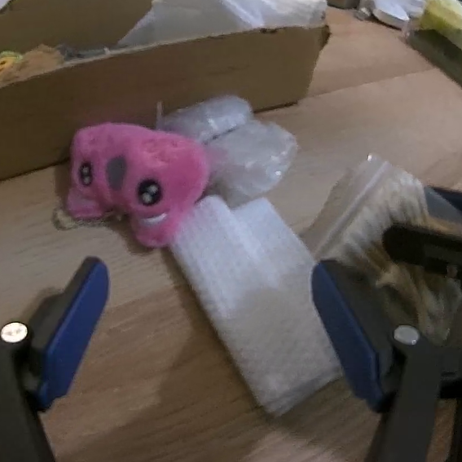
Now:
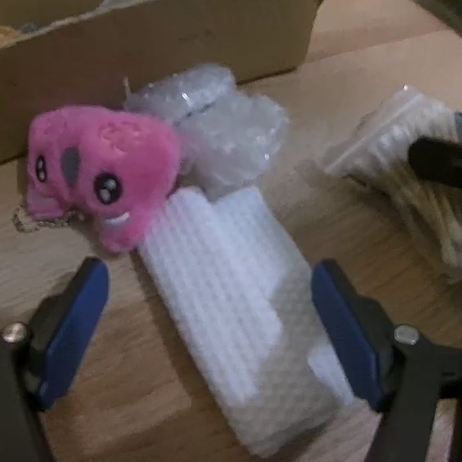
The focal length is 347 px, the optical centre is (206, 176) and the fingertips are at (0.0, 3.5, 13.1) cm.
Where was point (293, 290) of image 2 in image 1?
[303, 282]
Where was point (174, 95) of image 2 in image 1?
[202, 120]
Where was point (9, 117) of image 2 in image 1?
[50, 128]
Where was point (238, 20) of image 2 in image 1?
[257, 60]
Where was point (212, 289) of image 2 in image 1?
[234, 276]
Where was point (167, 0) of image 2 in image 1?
[202, 41]
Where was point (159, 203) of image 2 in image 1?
[189, 207]
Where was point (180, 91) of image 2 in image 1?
[207, 116]
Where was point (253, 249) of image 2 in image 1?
[267, 247]
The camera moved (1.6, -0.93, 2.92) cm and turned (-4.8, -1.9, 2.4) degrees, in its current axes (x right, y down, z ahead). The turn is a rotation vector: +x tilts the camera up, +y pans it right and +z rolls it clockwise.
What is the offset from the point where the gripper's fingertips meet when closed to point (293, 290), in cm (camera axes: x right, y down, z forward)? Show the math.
Same point in image 1: (303, 282)
Lens distortion: small
Corrected for the turn = (303, 282) rotated by (4.8, 1.9, -2.4) degrees = (317, 248)
Disparity in y = 248 − 290 = -42 px
Pixels from centre = 248 − 176 = 72 px
Depth = (focal length × move down − pixels from centre × move ahead) ÷ disparity = (347 × (-0.93) − 72 × 2.92) ÷ (-42) = (-322.71 − 210.24) ÷ (-42) = -532.95 ÷ (-42) = 12.7 cm
Right of the camera ≈ 3.4 cm
Down from the camera ≈ 4.4 cm
From the fingertips = (right, down, depth) − fingertips = (3.4, 4.4, 12.7) − (0.0, 3.5, 13.1) = (3.4, 0.9, -0.4) cm
Between the fingers? maybe
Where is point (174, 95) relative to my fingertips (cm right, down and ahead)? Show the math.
Same point in image 1: (202, 120)
Lens distortion: small
Corrected for the turn = (202, 120) rotated by (4.8, 1.9, -2.4) degrees = (211, 90)
Disparity in x = 211 − 174 = 37 px
Pixels from centre = 211 − 206 = 5 px
Depth = (focal length × move right − pixels from centre × move ahead) ÷ disparity = (347 × 1.6 − 5 × 2.92) ÷ 37 = (555.2 − 14.6) ÷ 37 = 540.6 ÷ 37 = 14.6 cm
Right of the camera = (x − centre x) × depth ÷ focal length = (174 − 206) × 14.6 ÷ 347 = -1.3 cm
Down from the camera = (y − centre y) × depth ÷ focal length = (95 − 176) × 14.6 ÷ 347 = -3.4 cm
From the fingertips = (right, down, depth) − fingertips = (-1.3, -3.4, 14.6) − (0.0, 3.5, 13.1) = (-1.3, -6.9, 1.5) cm
Between the fingers? no
